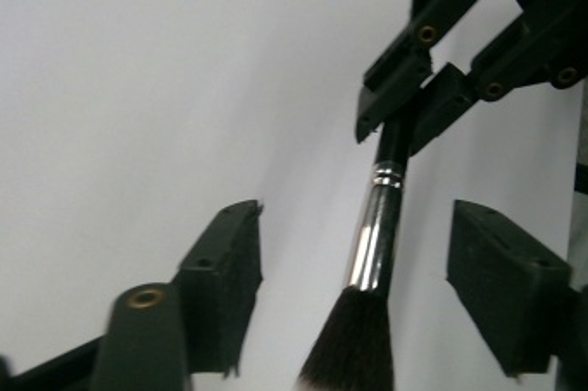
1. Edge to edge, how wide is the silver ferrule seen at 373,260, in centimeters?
My estimate is 1.1 cm.
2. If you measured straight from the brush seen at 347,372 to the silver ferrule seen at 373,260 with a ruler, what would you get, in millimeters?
Somewhere around 31 mm.
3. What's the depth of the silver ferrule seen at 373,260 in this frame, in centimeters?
Around 10.7 cm.
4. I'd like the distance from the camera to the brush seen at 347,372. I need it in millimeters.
Estimated at 90 mm.
